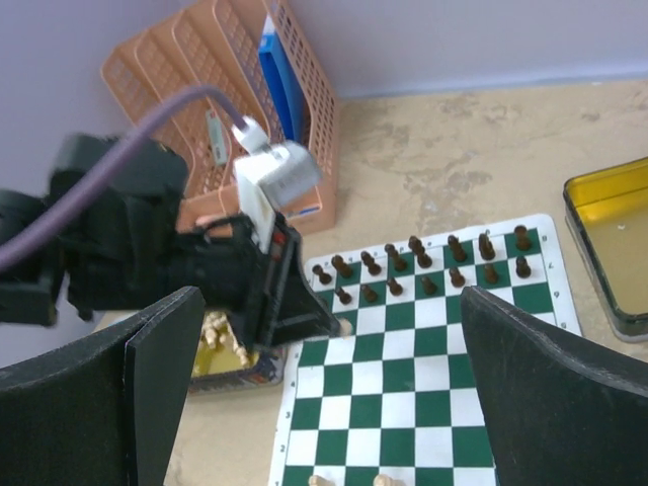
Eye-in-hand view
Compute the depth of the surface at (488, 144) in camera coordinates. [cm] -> 62 cm from the camera.
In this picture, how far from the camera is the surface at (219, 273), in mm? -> 311 mm or so.
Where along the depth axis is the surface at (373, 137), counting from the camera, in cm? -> 75 cm, roughly.
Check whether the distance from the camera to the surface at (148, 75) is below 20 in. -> No
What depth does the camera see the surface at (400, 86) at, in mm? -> 799 mm.
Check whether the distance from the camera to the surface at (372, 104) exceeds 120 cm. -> No
